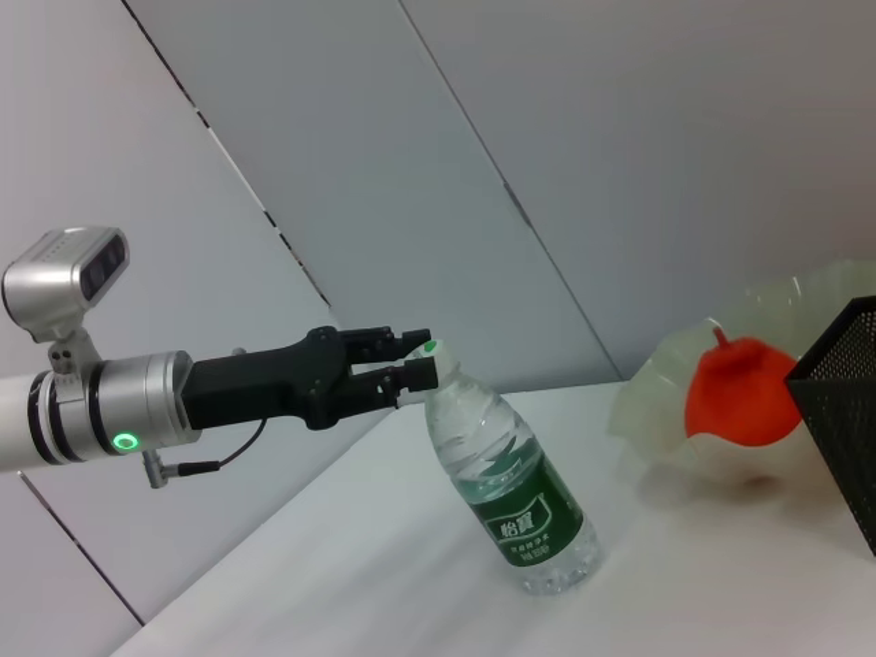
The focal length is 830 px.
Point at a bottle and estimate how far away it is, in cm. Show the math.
Pixel: (515, 486)
Opposite edges: (422, 346), (572, 583)
Apparent size = sqrt((572 - 422)^2 + (583 - 346)^2) = 280 px
Actual size: about 18.2 cm
Depth = focal length * actual size / apparent size = 830 * 18.2 / 280 = 54.0 cm
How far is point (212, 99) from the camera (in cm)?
98.7
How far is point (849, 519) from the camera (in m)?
0.447
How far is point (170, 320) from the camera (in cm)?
97.7
